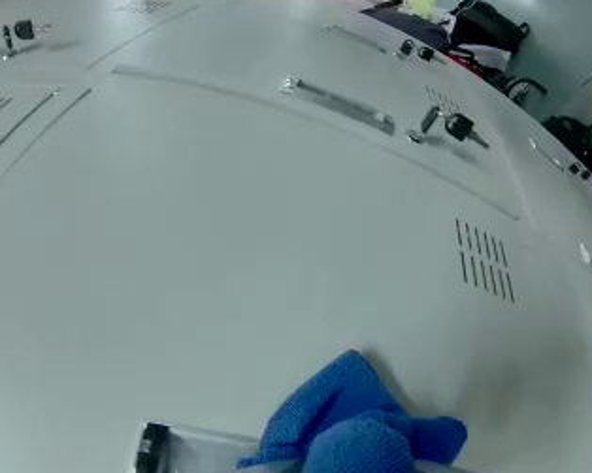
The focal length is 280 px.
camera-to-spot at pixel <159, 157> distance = 185 mm
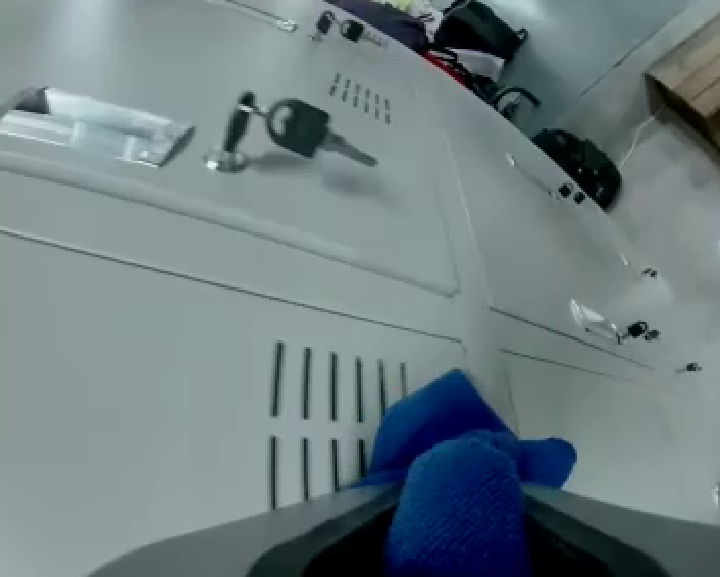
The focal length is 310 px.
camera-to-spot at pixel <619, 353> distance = 288 mm
